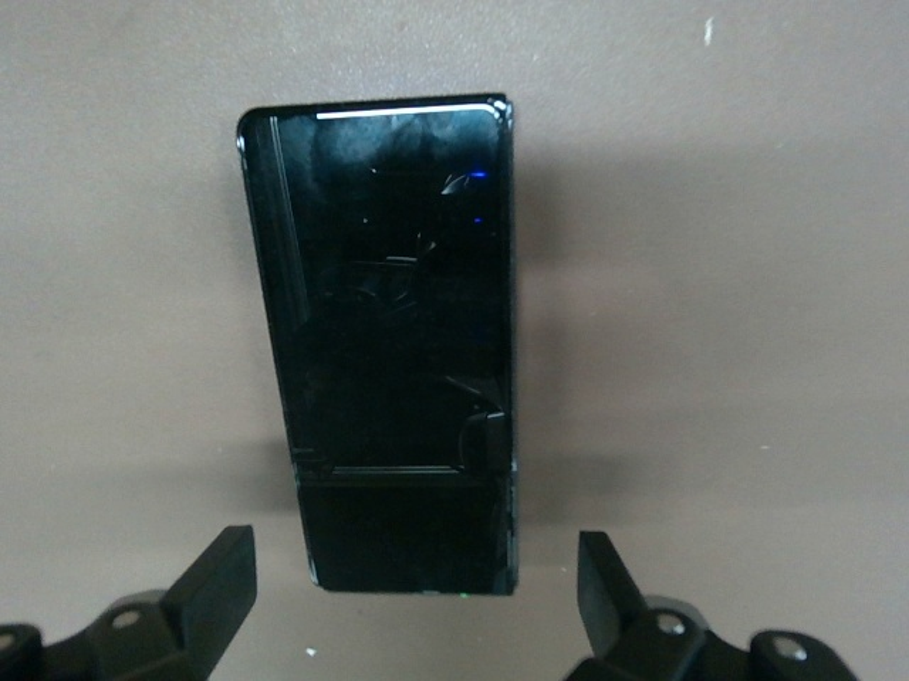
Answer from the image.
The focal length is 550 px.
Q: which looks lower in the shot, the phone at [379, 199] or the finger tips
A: The finger tips are lower in the shot.
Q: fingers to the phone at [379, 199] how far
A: Estimated at 0.100 m.
